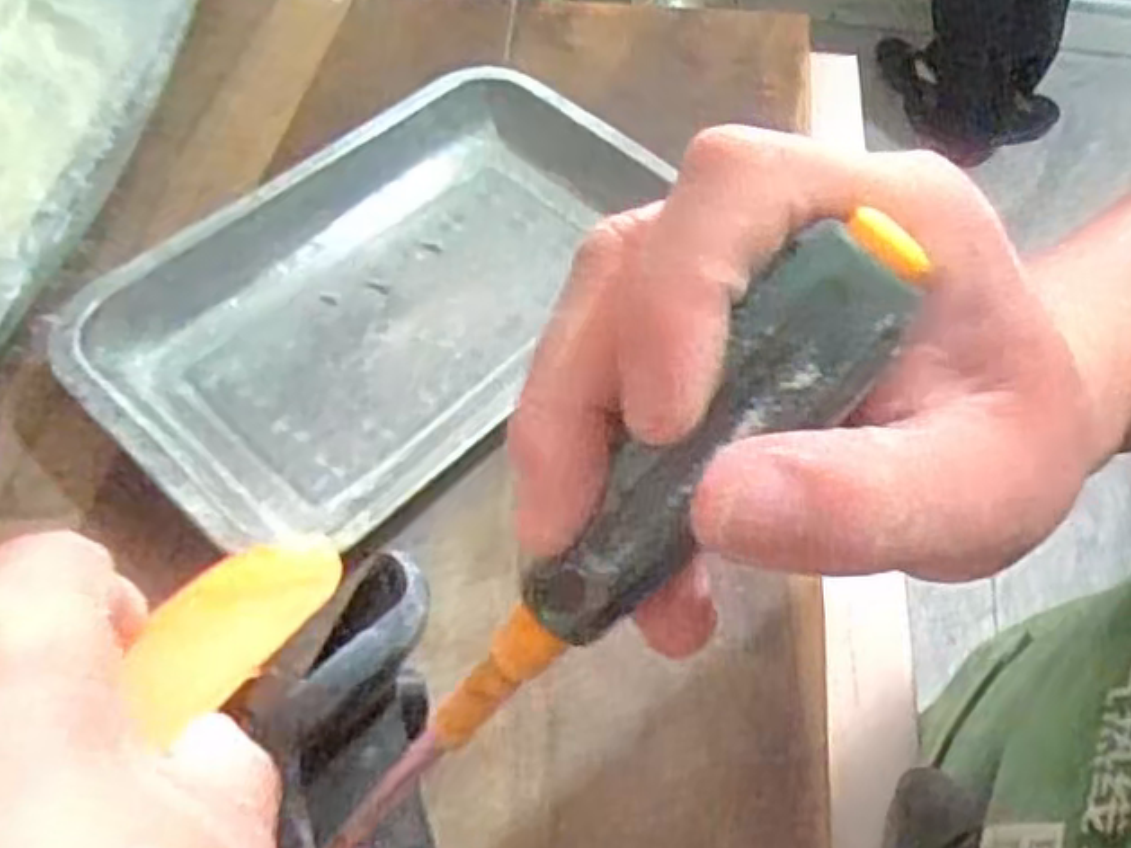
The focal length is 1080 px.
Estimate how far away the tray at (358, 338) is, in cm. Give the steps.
Opposite edges: (142, 476), (591, 113)
Actual size ≈ 30.8 cm
Size in the image = √((591 - 142)² + (476 - 113)²) = 577 px
Depth = focal length · actual size / size in the image = 1080 · 30.8 / 577 = 57.6 cm
